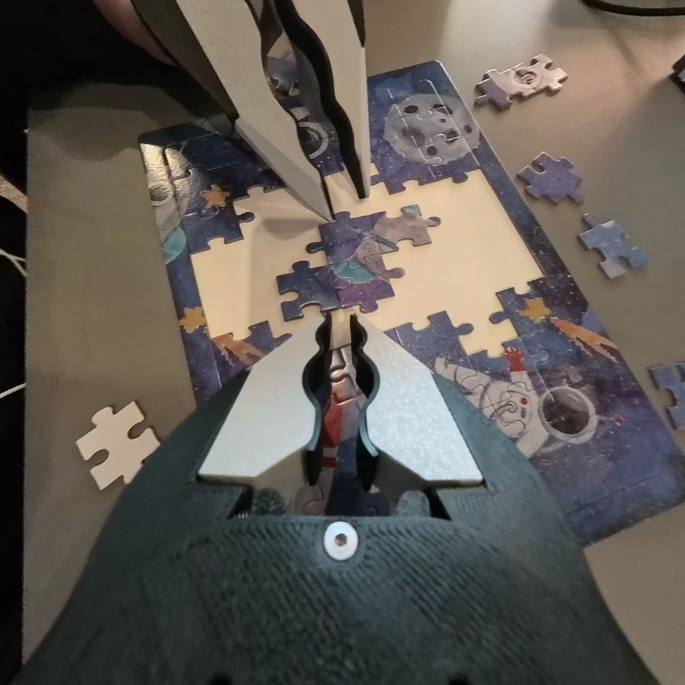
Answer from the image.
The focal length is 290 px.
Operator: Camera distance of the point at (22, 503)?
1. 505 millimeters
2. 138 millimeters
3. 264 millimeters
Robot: 2. 138 millimeters
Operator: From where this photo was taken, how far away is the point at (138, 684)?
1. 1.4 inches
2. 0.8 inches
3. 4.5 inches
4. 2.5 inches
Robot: 1. 1.4 inches
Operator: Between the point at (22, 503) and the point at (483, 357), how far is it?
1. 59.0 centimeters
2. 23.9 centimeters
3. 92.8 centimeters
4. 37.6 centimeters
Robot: 2. 23.9 centimeters
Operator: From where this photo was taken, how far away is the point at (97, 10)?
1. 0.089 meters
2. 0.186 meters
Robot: 2. 0.186 meters
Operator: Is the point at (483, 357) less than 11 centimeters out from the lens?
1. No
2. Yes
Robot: 1. No
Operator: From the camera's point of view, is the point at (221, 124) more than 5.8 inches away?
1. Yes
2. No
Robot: 1. Yes
